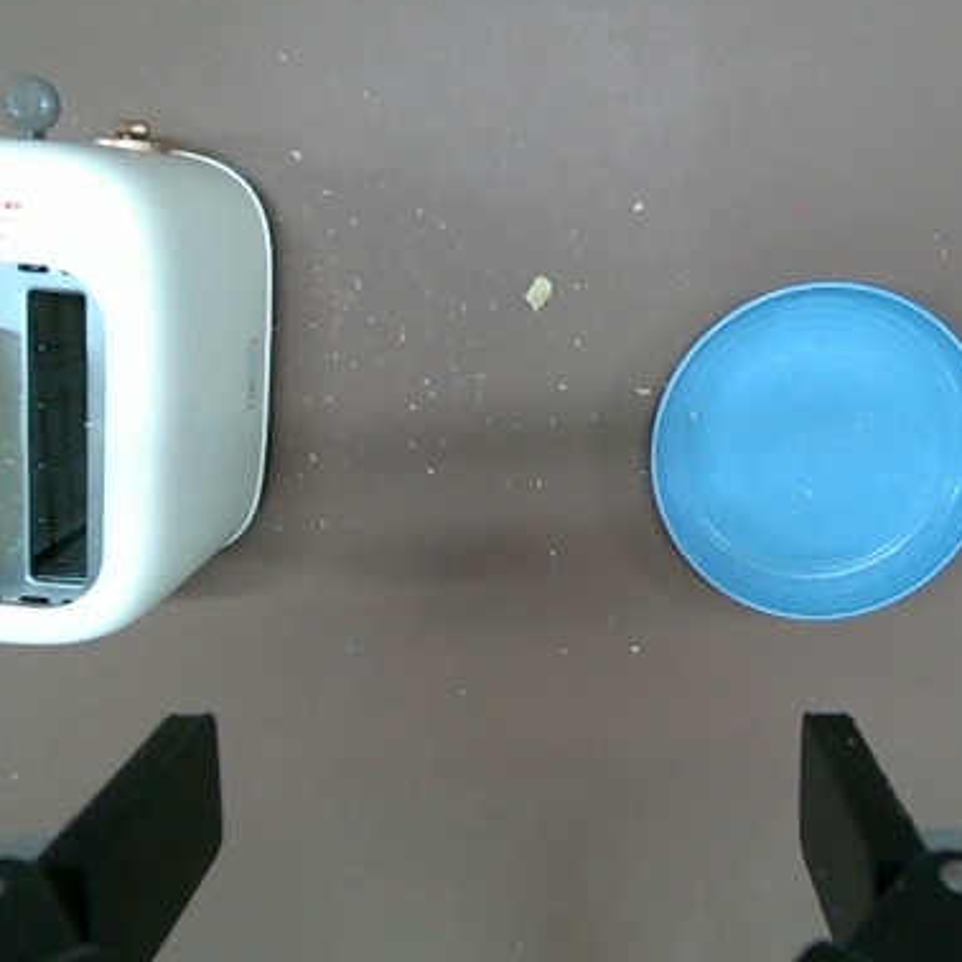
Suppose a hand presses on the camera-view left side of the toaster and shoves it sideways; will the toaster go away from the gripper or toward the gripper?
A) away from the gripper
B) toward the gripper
B)
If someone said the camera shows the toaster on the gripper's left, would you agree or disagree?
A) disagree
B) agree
B)
